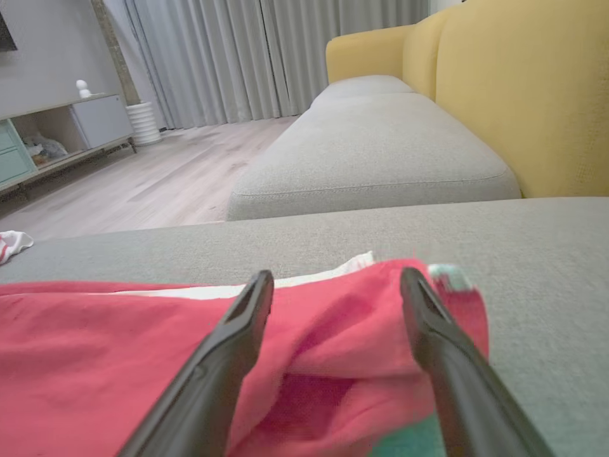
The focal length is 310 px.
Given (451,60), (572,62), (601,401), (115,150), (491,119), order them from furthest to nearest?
(115,150), (451,60), (491,119), (572,62), (601,401)

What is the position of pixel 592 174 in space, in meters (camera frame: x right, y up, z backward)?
(0.424, 0.081, -0.423)

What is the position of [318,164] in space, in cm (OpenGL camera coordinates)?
(2.8, 12.6, -62.7)

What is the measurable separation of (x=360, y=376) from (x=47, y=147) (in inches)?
114.39

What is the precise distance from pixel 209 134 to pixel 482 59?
112.12 inches

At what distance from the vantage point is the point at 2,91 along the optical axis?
2.23 m

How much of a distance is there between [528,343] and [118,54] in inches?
147.86

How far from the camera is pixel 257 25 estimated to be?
3.31 m

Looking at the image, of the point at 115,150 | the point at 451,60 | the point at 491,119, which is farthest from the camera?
the point at 115,150

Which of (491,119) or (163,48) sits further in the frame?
(163,48)

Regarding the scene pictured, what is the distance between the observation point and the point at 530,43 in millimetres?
537

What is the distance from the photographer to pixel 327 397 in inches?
6.05

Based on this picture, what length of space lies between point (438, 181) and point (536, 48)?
0.29 metres

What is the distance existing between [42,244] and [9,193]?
2426mm

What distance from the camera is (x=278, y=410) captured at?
15.2cm

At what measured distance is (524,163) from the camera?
549 mm

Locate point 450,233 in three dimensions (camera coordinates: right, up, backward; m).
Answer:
(0.139, -0.005, -0.288)

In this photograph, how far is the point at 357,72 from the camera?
265.9 cm

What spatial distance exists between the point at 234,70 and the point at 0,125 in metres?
2.20

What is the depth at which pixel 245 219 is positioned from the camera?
1.998 feet

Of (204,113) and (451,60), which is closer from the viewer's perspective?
(451,60)

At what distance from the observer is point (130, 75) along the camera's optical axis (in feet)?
10.33

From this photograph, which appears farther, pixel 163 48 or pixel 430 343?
pixel 163 48
